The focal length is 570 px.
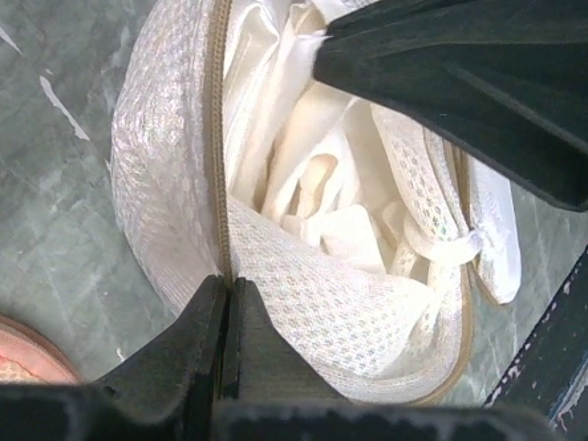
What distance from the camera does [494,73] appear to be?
13.6 cm

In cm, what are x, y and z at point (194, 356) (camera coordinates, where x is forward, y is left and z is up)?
(9.1, 1.6, -2.2)

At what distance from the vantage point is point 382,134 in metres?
0.203

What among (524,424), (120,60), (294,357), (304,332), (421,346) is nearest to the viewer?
(524,424)

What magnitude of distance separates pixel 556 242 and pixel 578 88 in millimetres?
327

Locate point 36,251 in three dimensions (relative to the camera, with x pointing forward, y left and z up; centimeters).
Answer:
(22.3, 10.3, -1.3)

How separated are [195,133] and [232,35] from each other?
0.035m

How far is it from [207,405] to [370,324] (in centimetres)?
12.2

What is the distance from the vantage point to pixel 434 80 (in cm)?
14.5

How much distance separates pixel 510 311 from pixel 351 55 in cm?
30.5

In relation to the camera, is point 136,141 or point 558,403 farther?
point 558,403

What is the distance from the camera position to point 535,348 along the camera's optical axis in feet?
1.365

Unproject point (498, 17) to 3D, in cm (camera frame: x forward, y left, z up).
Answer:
(12.0, -4.2, 4.2)

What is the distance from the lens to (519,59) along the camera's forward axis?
13.1cm

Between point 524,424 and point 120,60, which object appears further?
point 120,60

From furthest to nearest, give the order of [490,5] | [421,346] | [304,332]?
1. [421,346]
2. [304,332]
3. [490,5]

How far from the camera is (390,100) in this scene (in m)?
0.154

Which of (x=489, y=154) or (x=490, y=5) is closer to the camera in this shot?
(x=490, y=5)

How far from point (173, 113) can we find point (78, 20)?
0.419 feet

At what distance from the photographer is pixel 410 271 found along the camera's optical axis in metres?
0.214

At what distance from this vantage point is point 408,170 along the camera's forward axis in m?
0.205

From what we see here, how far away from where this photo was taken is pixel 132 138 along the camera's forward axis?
0.143 meters

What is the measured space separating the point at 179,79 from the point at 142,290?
0.139 m
